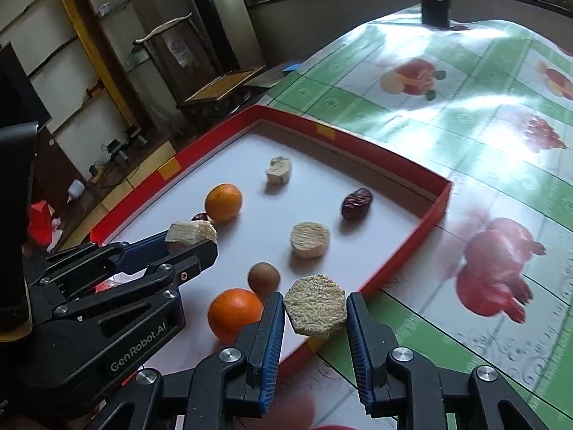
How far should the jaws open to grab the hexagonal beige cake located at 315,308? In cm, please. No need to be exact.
3 cm
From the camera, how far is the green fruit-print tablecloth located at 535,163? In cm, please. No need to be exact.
21 cm
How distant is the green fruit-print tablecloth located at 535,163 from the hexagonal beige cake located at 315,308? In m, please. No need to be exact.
0.26 m
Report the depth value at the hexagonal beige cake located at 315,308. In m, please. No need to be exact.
0.11 m
